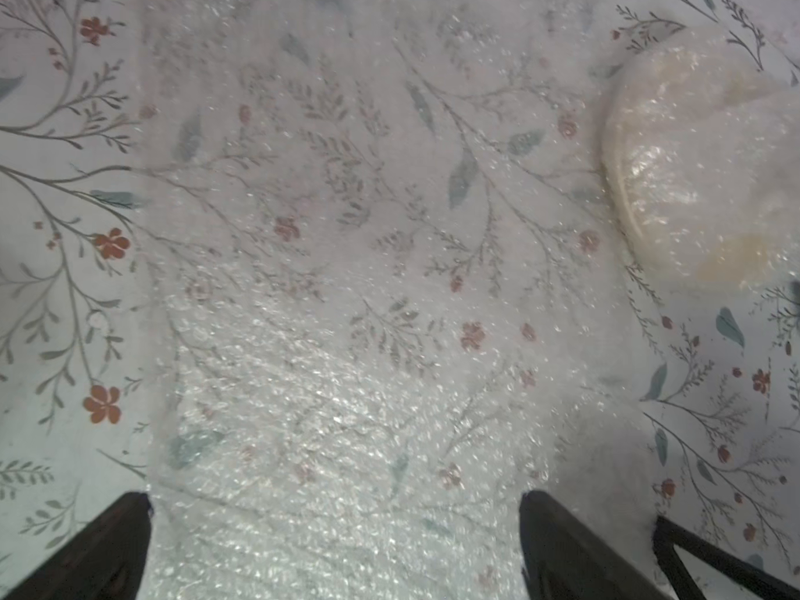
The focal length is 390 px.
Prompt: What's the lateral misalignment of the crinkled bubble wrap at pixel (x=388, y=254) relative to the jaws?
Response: Right by 2 centimetres

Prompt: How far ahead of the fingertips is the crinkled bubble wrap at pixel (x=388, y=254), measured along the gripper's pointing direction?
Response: ~15 centimetres

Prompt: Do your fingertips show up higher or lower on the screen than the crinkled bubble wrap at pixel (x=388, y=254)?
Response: Lower

